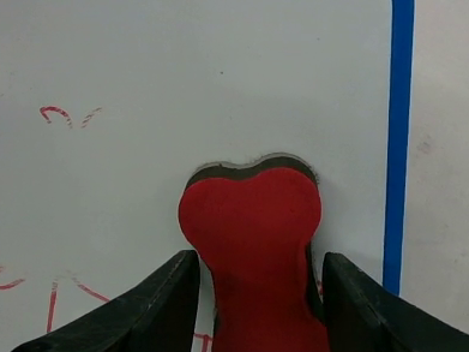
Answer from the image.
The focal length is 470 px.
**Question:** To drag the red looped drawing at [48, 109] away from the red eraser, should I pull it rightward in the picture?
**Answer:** no

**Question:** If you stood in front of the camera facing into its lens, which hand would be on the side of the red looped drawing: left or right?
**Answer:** right

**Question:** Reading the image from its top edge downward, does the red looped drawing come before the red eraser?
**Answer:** yes

